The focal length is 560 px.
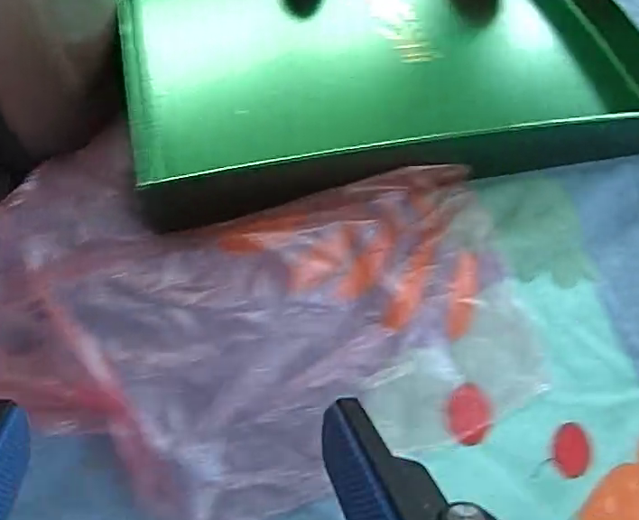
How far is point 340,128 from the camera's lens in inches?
10.17

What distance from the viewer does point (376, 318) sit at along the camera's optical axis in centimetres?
20.8

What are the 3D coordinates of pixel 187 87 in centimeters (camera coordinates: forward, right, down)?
(26.5, -6.4, -8.8)

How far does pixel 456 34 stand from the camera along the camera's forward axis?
29.9cm

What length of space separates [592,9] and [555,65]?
0.068 m

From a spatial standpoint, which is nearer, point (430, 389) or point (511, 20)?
point (430, 389)

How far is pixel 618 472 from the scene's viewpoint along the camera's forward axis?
19.5 cm

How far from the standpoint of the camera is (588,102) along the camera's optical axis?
0.285 m

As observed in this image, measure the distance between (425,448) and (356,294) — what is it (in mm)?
63

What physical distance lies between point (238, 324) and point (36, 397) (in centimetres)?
8.0

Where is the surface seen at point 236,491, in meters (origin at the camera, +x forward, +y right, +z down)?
(0.176, -0.025, 0.079)

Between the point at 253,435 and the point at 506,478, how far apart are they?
0.099m

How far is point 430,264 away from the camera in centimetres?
21.9

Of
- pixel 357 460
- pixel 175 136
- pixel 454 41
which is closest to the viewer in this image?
pixel 357 460

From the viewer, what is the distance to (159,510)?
173 millimetres

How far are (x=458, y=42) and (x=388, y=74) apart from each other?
5.5 cm

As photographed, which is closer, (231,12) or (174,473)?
(174,473)

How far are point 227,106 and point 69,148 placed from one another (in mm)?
80

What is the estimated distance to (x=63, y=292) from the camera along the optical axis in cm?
19.1

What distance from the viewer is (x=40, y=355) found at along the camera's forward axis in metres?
0.187

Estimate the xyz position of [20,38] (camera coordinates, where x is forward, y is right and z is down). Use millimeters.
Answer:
(186, -115, -91)

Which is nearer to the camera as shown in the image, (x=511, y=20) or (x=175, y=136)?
(x=175, y=136)

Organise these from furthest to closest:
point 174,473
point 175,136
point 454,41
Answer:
point 454,41 > point 175,136 > point 174,473
